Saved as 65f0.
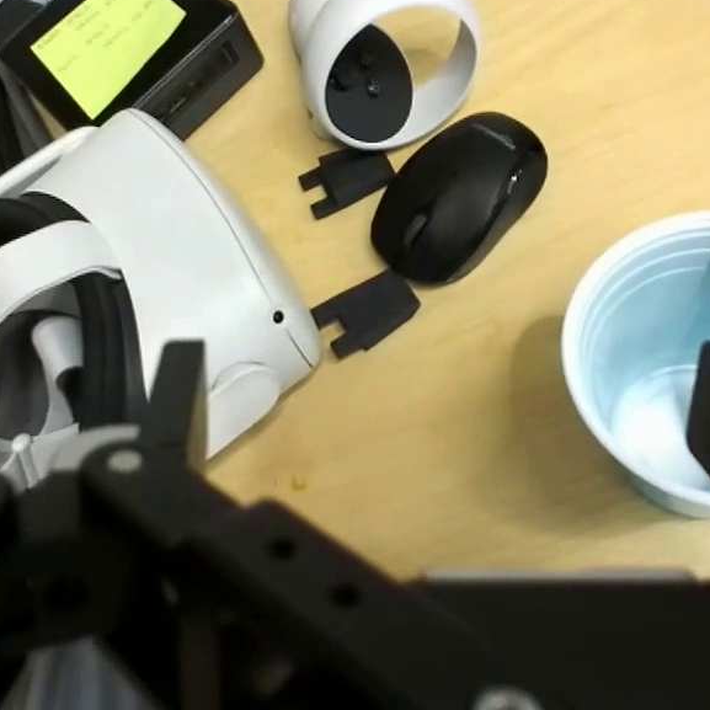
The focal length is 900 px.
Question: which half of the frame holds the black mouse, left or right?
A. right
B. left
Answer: A

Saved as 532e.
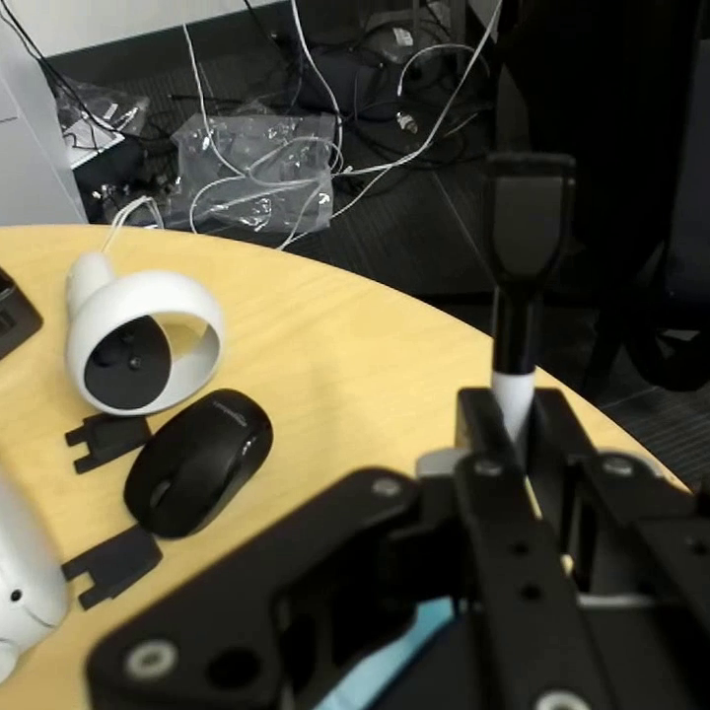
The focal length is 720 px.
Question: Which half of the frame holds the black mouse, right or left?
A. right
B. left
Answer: B

